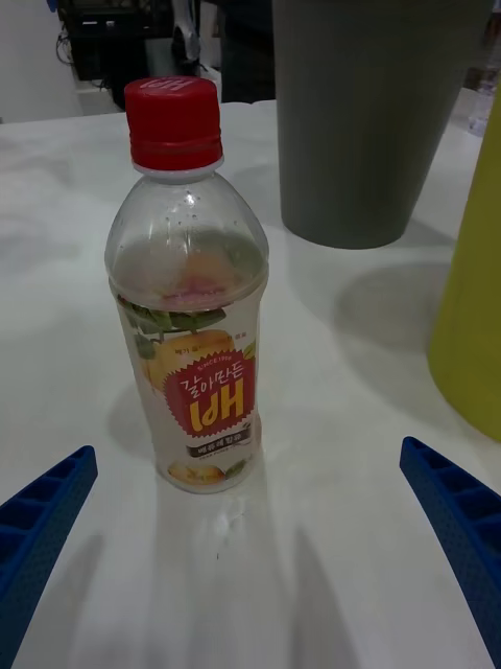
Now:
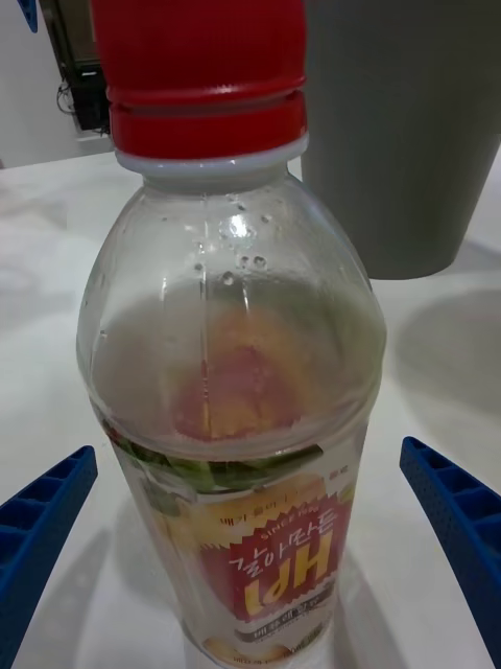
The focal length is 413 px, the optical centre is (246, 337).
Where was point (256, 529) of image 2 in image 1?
[194, 361]
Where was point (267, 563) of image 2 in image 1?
[202, 390]
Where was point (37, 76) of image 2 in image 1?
[35, 20]
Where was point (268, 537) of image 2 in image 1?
[202, 370]
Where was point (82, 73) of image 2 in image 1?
[83, 22]
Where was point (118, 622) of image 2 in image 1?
[112, 464]
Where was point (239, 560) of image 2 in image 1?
[186, 382]
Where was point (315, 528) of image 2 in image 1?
[231, 373]
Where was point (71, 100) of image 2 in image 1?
[70, 49]
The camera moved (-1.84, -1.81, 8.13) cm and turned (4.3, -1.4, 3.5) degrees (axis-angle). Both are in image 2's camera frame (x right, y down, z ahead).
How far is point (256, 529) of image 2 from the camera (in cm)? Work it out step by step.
In image 1: (194, 361)
Lens distortion: small
Corrected for the turn = (194, 361) rotated by (-4.3, 1.4, -3.5) degrees = (206, 395)
Disparity in y = 395 - 529 = -134 px
Pixels from centre = 395 - 337 = 58 px
Depth = (focal length · move down - pixels from centre · move ahead) / disparity = (413 · (-1.81) - 58 · 8.13) / (-134) = (-747.53 - 471.54) / (-134) = -1219.07 / (-134) = 9.1 cm
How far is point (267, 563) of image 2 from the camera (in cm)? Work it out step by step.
In image 1: (202, 390)
Lens distortion: small
Corrected for the turn = (202, 390) rotated by (-4.3, 1.4, -3.5) degrees = (216, 424)
Disparity in y = 424 - 563 = -139 px
Pixels from centre = 424 - 337 = 87 px
Depth = (focal length · move down - pixels from centre · move ahead) / disparity = (413 · (-1.81) - 87 · 8.13) / (-139) = (-747.53 - 707.31) / (-139) = -1454.84 / (-139) = 10.5 cm
